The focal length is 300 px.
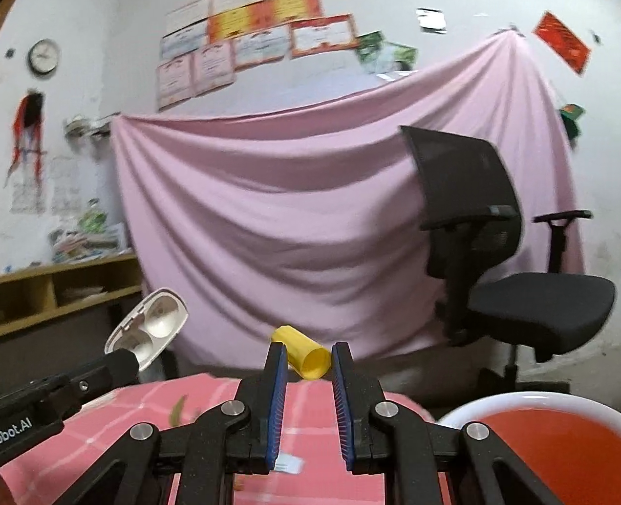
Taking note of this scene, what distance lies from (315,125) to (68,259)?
1062 millimetres

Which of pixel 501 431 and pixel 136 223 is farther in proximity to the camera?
pixel 136 223

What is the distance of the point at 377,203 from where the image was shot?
996 mm

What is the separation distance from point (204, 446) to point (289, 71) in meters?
1.28

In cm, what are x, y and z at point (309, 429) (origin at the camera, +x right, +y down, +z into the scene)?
(-0.1, 18.1, 26.9)

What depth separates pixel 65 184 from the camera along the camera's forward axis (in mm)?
1026

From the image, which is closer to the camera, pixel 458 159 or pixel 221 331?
pixel 458 159

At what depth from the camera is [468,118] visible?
3.076 feet

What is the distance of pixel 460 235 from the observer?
55.6cm

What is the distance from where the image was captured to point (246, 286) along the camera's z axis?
105.0 centimetres

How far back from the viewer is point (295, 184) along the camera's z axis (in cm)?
104.7

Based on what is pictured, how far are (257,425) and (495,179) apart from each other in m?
1.04

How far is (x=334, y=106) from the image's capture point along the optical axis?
0.99 meters

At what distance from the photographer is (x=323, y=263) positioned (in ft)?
3.34

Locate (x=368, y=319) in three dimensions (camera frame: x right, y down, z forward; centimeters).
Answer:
(20.2, 23.1, 101.4)

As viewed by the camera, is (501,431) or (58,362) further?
(58,362)

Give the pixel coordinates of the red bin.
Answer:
(566,464)

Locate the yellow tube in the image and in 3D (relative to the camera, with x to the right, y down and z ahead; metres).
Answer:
(302, 352), at (-0.003, 0.041, 0.117)

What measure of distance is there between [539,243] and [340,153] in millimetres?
813
